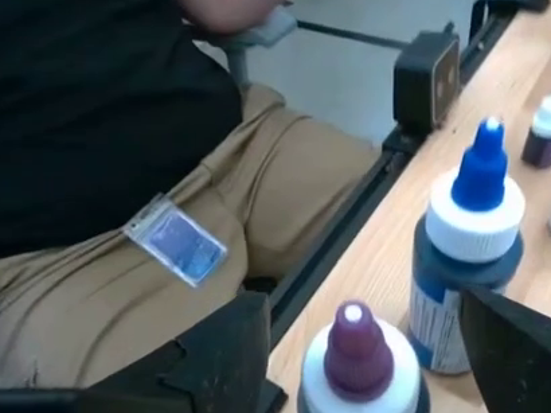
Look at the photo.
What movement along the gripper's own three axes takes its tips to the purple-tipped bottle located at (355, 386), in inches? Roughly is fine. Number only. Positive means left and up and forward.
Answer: [+0, +0, -1]
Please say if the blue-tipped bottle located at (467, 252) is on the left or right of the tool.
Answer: right
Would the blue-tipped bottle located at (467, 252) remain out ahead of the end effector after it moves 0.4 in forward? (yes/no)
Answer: yes
